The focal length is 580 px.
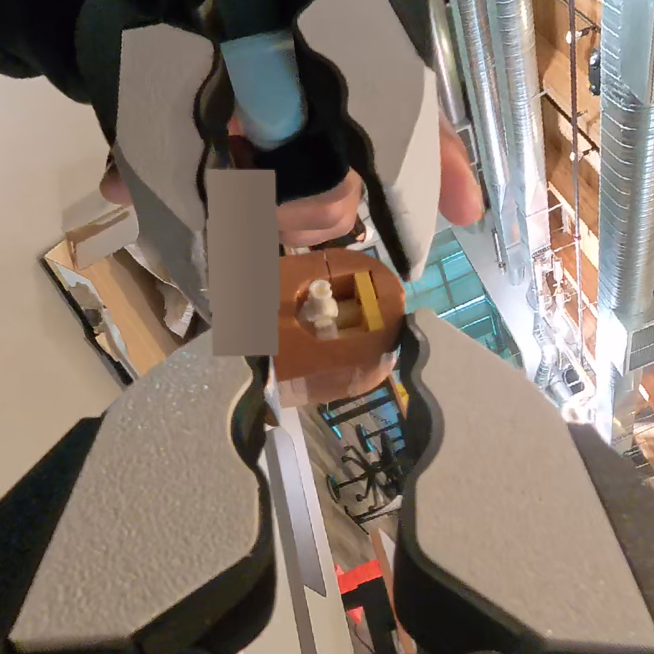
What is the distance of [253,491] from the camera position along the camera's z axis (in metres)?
0.079

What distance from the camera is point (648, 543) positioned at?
72 millimetres

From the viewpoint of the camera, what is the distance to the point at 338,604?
77.4cm

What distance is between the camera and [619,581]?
67 mm

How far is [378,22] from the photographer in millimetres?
161
